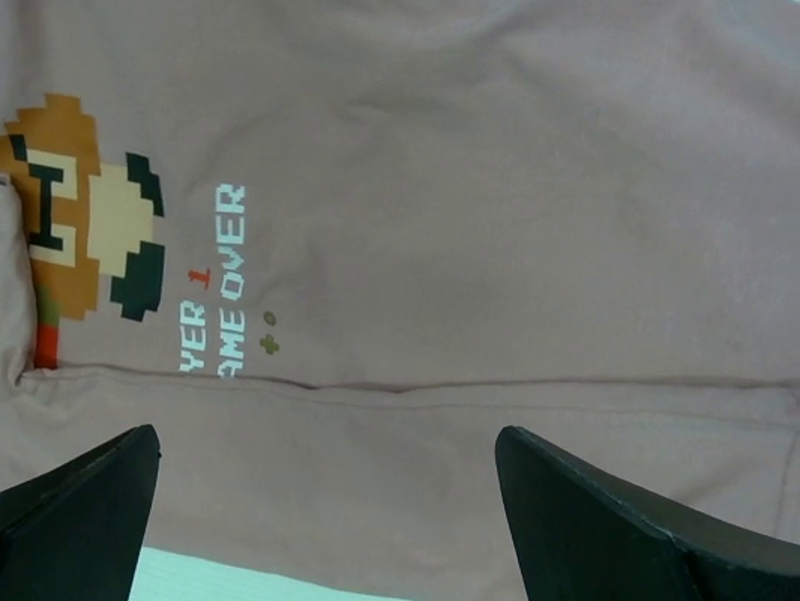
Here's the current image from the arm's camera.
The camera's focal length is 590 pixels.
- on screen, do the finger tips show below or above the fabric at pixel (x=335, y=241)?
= below
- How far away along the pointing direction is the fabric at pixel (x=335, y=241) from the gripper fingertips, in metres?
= 0.139
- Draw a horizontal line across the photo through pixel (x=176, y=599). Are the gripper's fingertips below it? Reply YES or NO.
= NO
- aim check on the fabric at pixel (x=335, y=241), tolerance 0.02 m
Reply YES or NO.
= NO
